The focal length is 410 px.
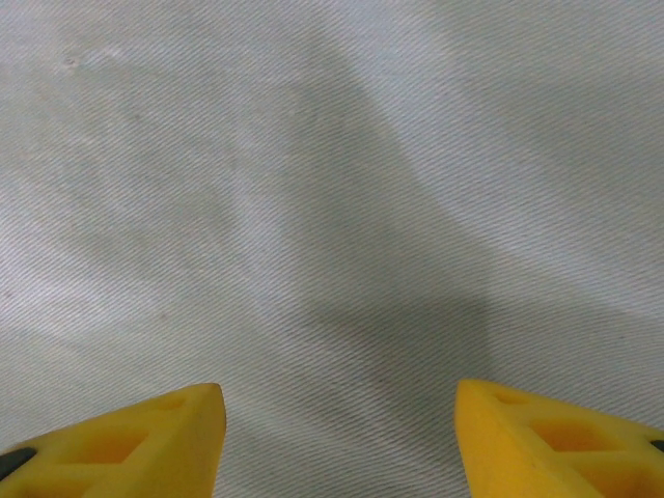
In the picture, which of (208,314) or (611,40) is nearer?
(611,40)

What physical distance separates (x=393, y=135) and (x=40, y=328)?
15.8 centimetres

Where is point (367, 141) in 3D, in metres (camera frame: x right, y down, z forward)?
(0.011, -0.035, 0.134)

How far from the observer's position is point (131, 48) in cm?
14.2

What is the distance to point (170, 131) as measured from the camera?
5.66 inches

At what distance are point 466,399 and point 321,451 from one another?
0.272 ft

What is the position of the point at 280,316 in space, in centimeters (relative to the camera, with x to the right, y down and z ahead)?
(-2.0, 2.4, 14.6)

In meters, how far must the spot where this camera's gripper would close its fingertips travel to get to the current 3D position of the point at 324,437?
0.065

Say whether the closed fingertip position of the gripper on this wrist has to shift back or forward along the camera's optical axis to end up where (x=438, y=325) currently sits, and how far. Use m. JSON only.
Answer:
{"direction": "forward", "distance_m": 0.044}

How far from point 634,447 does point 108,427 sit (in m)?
0.086

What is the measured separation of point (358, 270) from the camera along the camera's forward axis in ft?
0.457

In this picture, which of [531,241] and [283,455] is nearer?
[531,241]

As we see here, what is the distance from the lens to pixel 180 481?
0.069 metres

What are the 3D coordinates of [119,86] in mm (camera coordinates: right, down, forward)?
(-78, -58, 145)

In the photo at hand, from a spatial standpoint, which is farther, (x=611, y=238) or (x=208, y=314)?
(x=208, y=314)

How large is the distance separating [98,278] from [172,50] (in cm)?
8.9

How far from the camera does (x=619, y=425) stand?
6.8 centimetres

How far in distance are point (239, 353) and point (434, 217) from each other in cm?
8.6

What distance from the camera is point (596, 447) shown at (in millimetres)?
67

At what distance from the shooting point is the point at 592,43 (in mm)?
120

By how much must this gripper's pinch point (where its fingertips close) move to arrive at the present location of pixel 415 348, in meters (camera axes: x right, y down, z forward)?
(0.026, -0.001, 0.046)

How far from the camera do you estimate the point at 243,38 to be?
13.6 centimetres

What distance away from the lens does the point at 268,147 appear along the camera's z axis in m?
0.139

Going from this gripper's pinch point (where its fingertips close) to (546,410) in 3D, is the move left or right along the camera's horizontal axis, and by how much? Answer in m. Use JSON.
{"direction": "right", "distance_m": 0.038}

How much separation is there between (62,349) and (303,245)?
0.359ft
